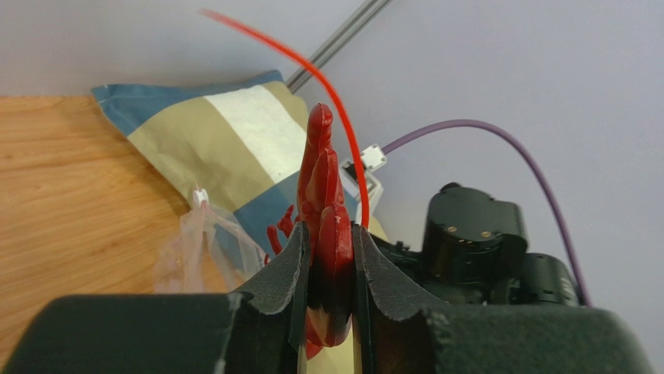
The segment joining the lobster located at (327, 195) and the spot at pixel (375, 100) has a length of 0.709 m.
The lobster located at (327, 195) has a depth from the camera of 0.137 m.
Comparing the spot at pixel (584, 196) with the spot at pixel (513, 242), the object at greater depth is the spot at pixel (584, 196).
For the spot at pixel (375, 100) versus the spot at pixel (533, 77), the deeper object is the spot at pixel (375, 100).
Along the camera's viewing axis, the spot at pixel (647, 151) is 0.578 m out.
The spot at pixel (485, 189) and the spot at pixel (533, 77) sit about 0.239 m from each other.
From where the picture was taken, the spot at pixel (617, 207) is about 0.620 m away.
